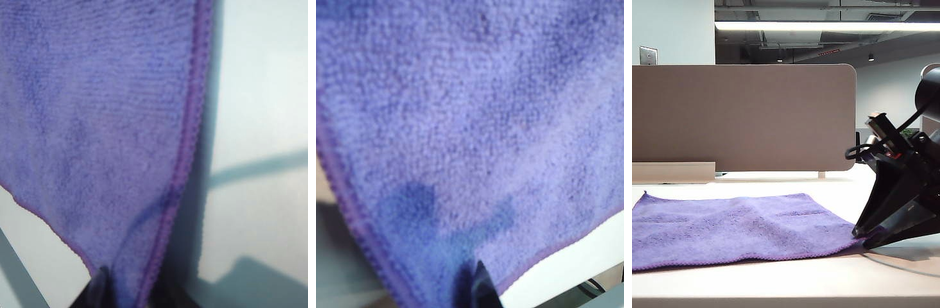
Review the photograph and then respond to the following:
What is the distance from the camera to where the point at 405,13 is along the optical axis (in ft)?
0.223

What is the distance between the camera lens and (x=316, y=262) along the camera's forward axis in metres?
0.083

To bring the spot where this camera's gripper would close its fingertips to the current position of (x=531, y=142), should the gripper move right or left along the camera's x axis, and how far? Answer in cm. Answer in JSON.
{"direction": "right", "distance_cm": 2.5}

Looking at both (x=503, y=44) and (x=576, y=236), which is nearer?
(x=503, y=44)

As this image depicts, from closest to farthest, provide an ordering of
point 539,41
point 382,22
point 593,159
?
point 382,22 → point 539,41 → point 593,159

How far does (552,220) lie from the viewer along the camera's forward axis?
0.123 m

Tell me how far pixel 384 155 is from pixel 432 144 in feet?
0.043

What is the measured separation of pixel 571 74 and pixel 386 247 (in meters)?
0.080

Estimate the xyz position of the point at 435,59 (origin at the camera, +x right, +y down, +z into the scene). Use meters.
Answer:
(-0.009, -0.024, 0.075)

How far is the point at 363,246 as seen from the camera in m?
0.083

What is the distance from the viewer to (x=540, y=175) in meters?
0.110

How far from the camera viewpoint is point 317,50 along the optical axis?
0.063m

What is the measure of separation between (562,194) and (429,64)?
0.256 ft

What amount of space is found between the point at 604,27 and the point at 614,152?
5.7 cm

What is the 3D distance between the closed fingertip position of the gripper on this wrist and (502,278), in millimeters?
30

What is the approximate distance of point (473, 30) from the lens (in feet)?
0.252

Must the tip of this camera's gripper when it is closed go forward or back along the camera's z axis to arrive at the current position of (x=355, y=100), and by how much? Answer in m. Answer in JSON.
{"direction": "back", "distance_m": 0.026}

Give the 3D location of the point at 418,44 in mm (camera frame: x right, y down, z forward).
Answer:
(-12, -27, 72)

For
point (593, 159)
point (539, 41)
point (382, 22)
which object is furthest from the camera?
point (593, 159)

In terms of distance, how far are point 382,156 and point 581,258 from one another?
0.130m

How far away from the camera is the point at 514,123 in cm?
9.3

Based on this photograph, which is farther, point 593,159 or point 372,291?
point 593,159

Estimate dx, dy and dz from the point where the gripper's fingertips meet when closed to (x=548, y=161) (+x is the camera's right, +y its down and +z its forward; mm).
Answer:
(33, -35, 14)

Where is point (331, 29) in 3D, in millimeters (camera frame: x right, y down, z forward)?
(-29, -26, 62)

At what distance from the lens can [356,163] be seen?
7.4 centimetres
